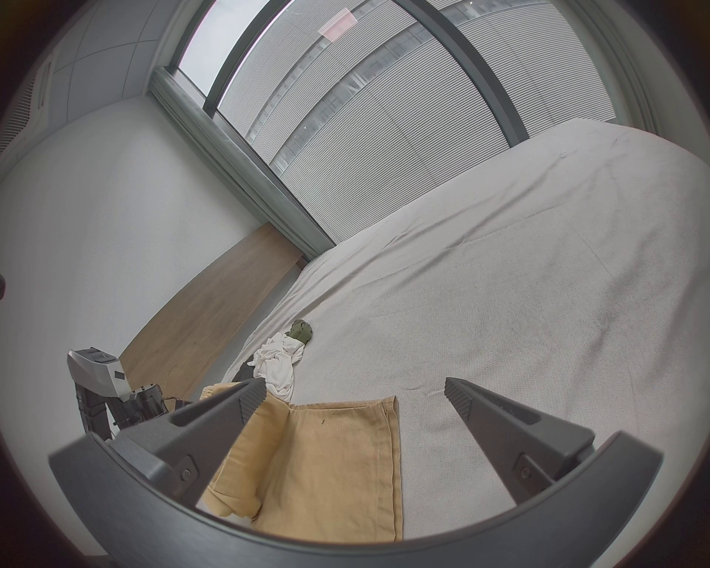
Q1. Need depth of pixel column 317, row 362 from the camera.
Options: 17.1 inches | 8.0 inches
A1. 17.1 inches

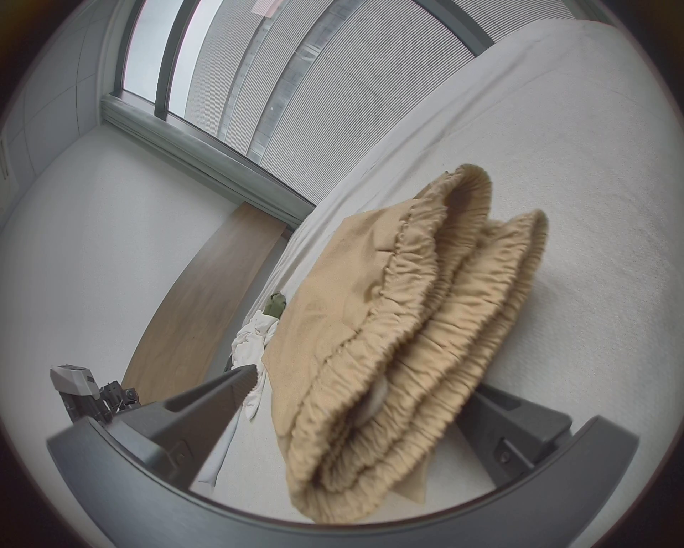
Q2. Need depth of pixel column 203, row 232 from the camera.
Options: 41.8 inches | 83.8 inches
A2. 41.8 inches

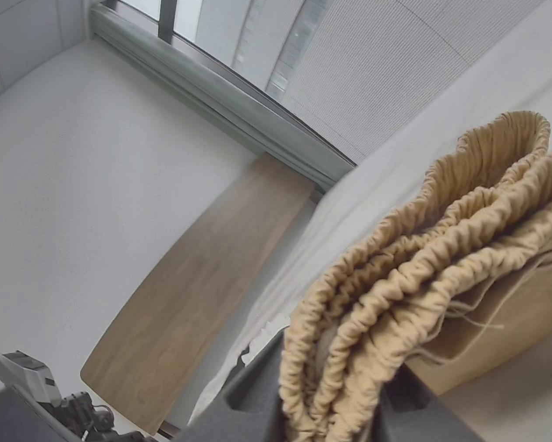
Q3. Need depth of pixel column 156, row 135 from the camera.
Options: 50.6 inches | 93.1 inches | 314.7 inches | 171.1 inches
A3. 50.6 inches

